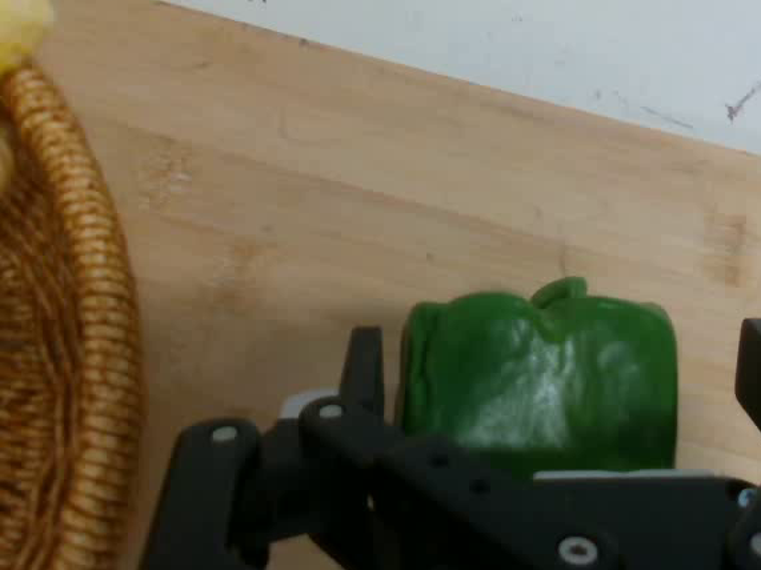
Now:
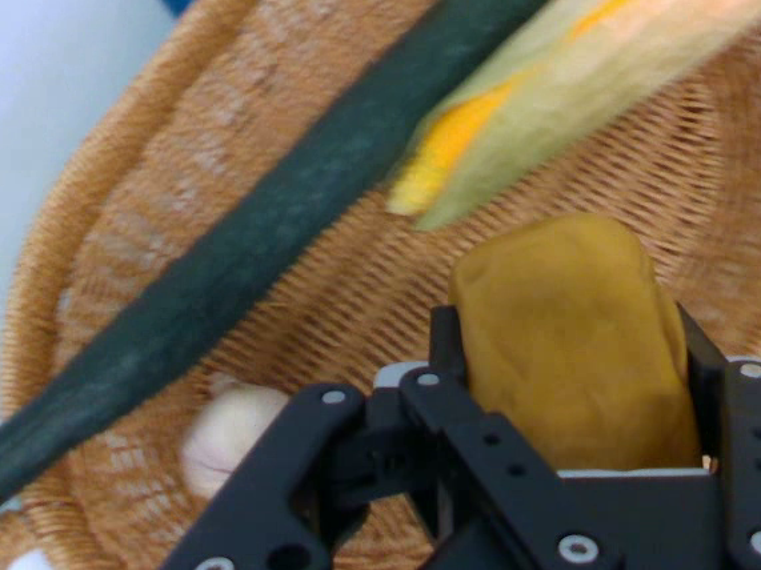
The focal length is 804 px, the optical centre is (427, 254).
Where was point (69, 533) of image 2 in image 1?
out of view
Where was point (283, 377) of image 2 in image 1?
out of view
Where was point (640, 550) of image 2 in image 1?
on the gripper
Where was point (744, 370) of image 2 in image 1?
moved
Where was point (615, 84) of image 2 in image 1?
out of view
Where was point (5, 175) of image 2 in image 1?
out of view
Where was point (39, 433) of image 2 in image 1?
out of view
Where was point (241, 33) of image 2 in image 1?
out of view
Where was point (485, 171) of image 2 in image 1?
out of view
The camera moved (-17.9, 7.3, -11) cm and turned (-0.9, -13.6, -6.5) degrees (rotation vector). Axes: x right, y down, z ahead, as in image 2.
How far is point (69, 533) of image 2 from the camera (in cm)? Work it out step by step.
In image 1: out of view, so can't triangulate
Estimated depth ~ 28.8 cm
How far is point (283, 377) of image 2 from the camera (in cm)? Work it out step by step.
In image 1: out of view, so can't triangulate
Estimated depth ~ 35.1 cm
